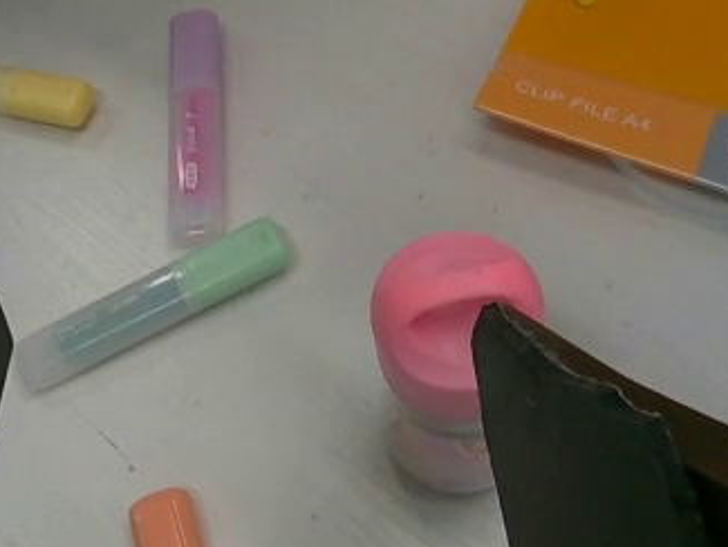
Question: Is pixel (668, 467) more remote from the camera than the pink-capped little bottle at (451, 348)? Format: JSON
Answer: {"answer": false}

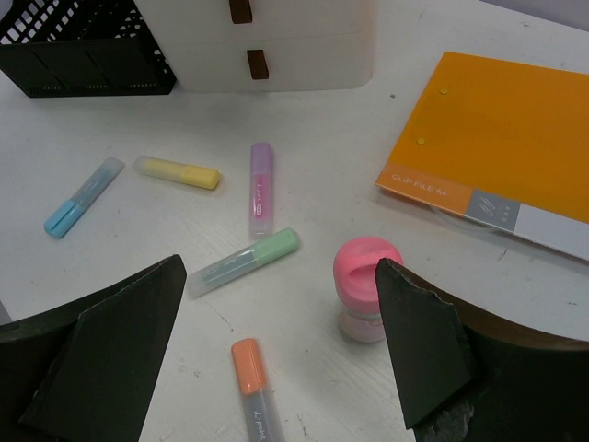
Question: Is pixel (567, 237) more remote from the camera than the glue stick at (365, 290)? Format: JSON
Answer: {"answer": true}

